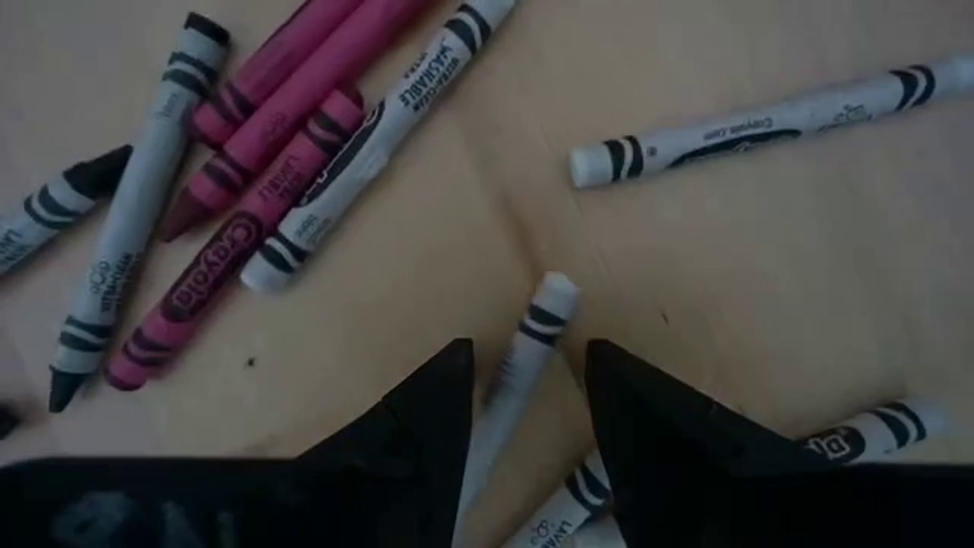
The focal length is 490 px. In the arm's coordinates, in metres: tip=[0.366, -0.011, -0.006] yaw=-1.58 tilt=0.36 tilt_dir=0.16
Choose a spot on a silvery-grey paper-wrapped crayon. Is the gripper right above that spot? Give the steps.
Silvery-grey paper-wrapped crayon: at (69, 195)
Where the gripper would land: (535, 364)
Gap right in the image ≈ -0.098 m
Gap up in the image ≈ 0.037 m
Image right, in the arm's axes = (cos(yaw), sin(yaw)) = (cos(-1.58), sin(-1.58)) = (-0.009, -1.000)
Image up, in the arm's axes = (-sin(yaw), cos(yaw)) = (1.000, -0.009)
Move = gap right · image right + gap up · image up = -0.098 · (-0.009, -1.000) + 0.037 · (1.000, -0.009) = (0.038, 0.098) m
Target = tip + move = (0.366, -0.011) + (0.038, 0.098) = (0.404, 0.087) m
Length of the move = √(0.038² + 0.098²) = 0.105 m
Lined up (within 0.02 m)? 0.105 ≥ 0.02, so no
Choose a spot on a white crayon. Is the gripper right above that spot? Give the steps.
White crayon: at (556, 296)
Where the gripper would land: (535, 364)
Gap right in the image ≈ 0.005 m
Gap up in the image ≈ 0.015 m
Image right, in the arm's axes = (cos(yaw), sin(yaw)) = (cos(-1.58), sin(-1.58)) = (-0.009, -1.000)
Image up, in the arm's axes = (-sin(yaw), cos(yaw)) = (1.000, -0.009)
Move = gap right · image right + gap up · image up = 0.005 · (-0.009, -1.000) + 0.015 · (1.000, -0.009) = (0.015, -0.005) m
Target = tip + move = (0.366, -0.011) + (0.015, -0.005) = (0.381, -0.016) m
Length of the move = √(0.015² + (-0.005)²) = 0.016 m
Lined up (within 0.02 m)? 0.016 < 0.02, so yes
